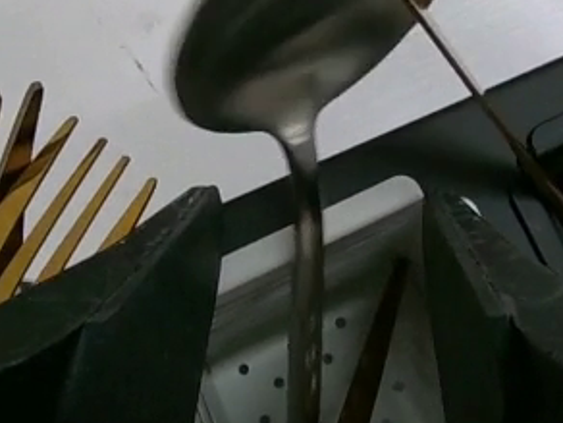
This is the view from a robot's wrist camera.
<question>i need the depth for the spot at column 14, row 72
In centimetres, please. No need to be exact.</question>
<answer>31 centimetres</answer>
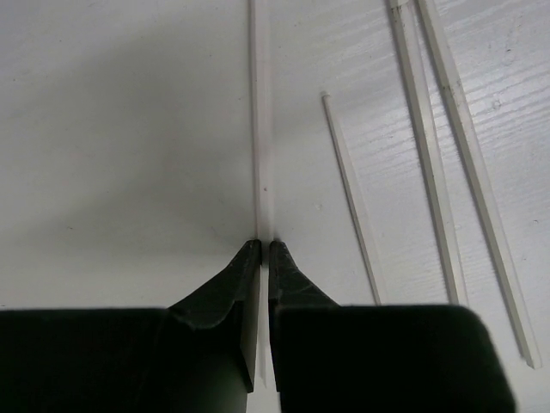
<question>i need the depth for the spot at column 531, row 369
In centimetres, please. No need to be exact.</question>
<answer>20 centimetres</answer>
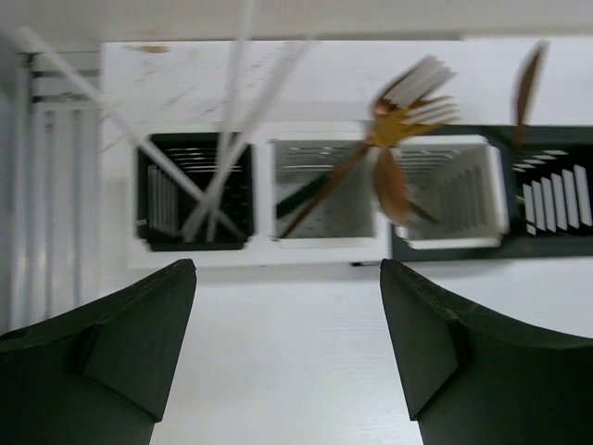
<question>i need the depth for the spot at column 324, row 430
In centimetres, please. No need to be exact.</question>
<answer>37 centimetres</answer>
